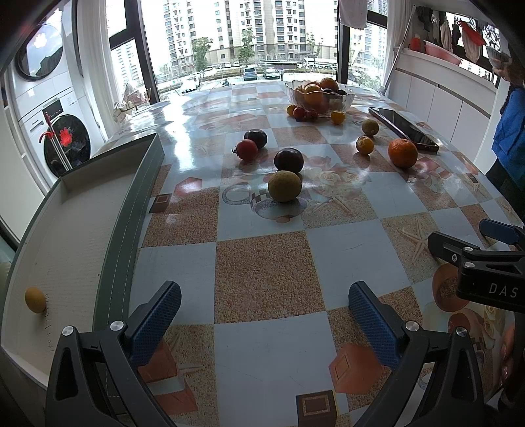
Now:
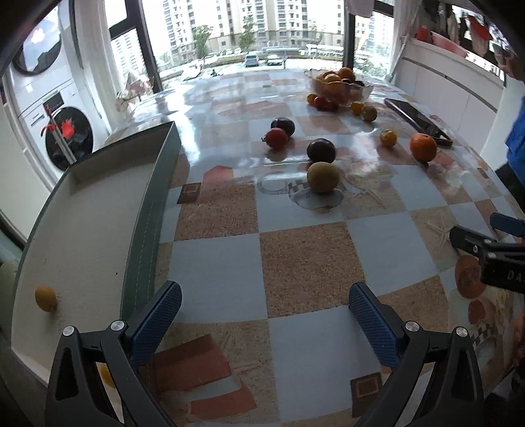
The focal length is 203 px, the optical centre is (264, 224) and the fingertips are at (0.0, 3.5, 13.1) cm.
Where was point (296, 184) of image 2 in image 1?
[259, 194]
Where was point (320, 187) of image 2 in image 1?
[281, 196]
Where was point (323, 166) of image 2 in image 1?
[285, 175]
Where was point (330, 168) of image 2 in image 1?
[291, 177]
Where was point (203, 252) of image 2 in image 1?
[164, 258]
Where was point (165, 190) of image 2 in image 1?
[146, 199]
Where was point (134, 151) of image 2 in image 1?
[120, 162]
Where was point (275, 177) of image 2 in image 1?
[240, 187]
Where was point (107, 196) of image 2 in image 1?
[94, 204]
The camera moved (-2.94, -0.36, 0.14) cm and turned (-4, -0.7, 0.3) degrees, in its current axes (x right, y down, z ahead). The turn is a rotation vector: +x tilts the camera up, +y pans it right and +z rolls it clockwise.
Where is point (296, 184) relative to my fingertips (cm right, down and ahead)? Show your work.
Match in image 1: (259, 194)
Lens distortion: small
Without the rotation = (259, 194) rotated by (4, 0.7, -0.3) degrees = (261, 179)
Parallax in x = 261 - 296 = -35 px
Pixels from centre = 261 - 264 = -3 px
Depth = (focal length * move right - pixels from centre * move ahead) / parallax = (203 * (-2.94) - (-3) * 0.14) / (-35) = (-596.82 - (-0.42)) / (-35) = -596.4 / (-35) = 17.0 cm
Right of the camera ≈ 2.8 cm
Down from the camera ≈ -3.5 cm
From the fingertips = (right, down, depth) - fingertips = (2.8, -3.5, 17.0) - (0.0, 3.5, 13.1) = (2.8, -7.0, 3.9) cm
Between the fingers? no
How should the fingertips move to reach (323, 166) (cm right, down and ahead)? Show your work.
Match in image 1: (285, 175)
Lens distortion: too large to triangulate
Estimated depth ≈ 14.9 cm
Right of the camera ≈ 4.7 cm
Down from the camera ≈ -4.6 cm
From the fingertips = (right, down, depth) - fingertips = (4.7, -4.6, 14.9) - (0.0, 3.5, 13.1) = (4.7, -8.1, 1.8) cm
Between the fingers? no
